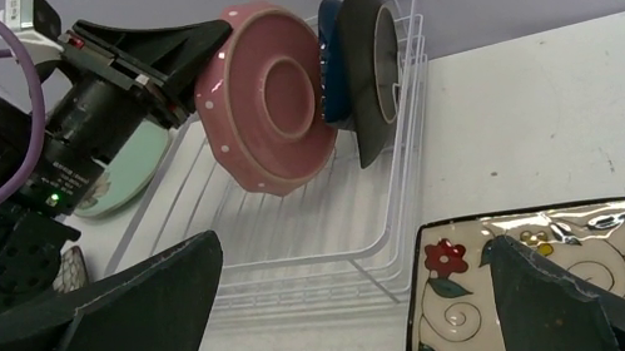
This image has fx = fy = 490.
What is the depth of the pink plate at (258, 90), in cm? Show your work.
Actual size: about 17.9 cm
Edges: (243, 5), (281, 194)
Size in pixels = sqrt((281 - 243)^2 + (194 - 5)^2) = 193 px
Depth = focal length * actual size / size in pixels = 490 * 17.9 / 193 = 45.4 cm
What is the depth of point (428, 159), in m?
0.564
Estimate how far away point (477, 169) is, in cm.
52.8
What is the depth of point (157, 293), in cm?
10.6
